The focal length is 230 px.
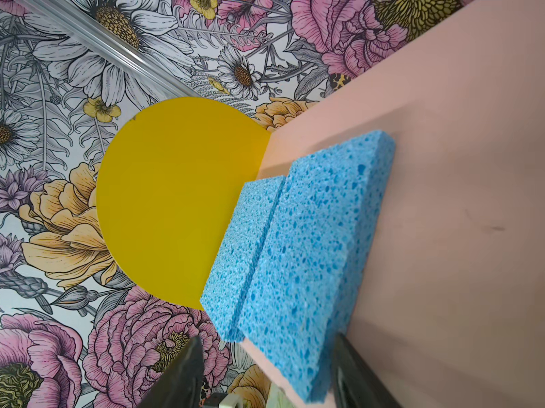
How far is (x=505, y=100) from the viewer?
8.8 cm

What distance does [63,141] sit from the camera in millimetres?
494

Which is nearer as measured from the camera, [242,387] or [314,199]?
[314,199]

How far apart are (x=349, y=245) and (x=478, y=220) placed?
0.045m

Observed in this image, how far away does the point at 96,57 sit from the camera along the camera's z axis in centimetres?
54.5

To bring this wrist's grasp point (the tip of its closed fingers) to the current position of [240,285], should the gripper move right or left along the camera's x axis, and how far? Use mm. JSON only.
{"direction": "left", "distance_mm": 20}

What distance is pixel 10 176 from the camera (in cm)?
44.2

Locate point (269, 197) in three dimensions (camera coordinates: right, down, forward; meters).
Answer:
(-0.003, -0.004, 0.181)

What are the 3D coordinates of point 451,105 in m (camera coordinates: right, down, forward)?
(0.079, -0.041, 0.105)

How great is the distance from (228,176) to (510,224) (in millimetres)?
212

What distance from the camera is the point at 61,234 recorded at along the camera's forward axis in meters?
0.474

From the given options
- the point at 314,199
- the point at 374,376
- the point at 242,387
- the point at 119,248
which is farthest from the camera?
the point at 242,387

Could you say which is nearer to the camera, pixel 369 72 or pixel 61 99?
pixel 369 72

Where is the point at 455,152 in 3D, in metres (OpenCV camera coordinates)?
(0.074, -0.019, 0.095)

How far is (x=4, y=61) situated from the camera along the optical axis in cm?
45.9

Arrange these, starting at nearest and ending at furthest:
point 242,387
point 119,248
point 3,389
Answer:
point 119,248 → point 3,389 → point 242,387

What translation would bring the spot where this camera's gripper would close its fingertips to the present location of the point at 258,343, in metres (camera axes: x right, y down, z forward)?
(-0.005, 0.019, 0.035)

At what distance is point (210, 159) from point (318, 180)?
135 mm

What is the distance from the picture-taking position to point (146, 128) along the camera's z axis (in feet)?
0.683

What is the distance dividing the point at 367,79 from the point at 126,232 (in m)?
0.220

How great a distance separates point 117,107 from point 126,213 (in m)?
0.495

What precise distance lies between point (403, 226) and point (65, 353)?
2.215 ft

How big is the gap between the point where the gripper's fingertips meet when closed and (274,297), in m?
0.039

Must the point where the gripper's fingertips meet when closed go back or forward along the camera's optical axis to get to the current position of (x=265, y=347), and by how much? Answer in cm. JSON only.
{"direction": "forward", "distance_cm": 2.9}

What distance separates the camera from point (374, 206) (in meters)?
0.112

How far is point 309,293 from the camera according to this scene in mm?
111
